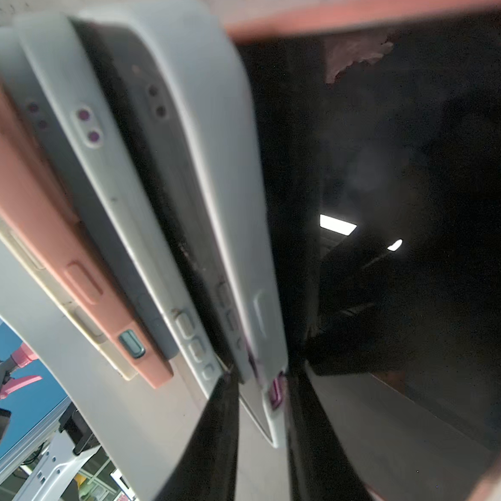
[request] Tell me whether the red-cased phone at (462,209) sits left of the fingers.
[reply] nope
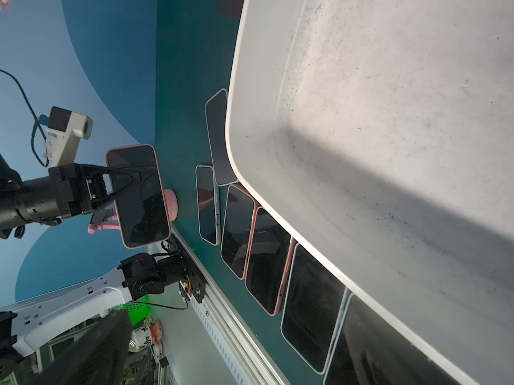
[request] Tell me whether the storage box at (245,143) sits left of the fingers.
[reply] nope
